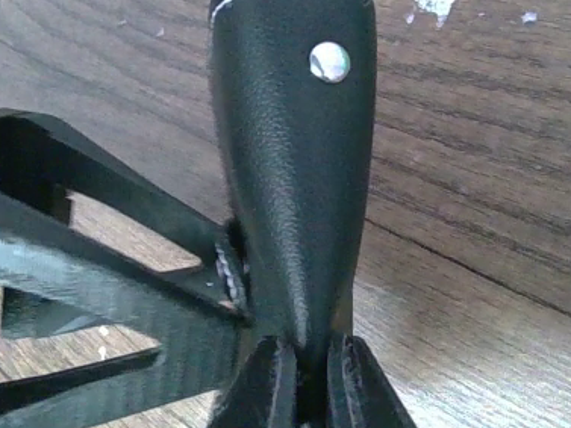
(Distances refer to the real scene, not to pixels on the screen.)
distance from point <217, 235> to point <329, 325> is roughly 86 millimeters
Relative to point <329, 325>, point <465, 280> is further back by 93 millimeters.
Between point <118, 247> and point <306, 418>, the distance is 184 millimeters.
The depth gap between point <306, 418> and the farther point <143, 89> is 172 millimeters.
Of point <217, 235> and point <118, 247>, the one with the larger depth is point <118, 247>.
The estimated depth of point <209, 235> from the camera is 167 millimeters.
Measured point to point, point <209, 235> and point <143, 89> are 113 millimeters apart.
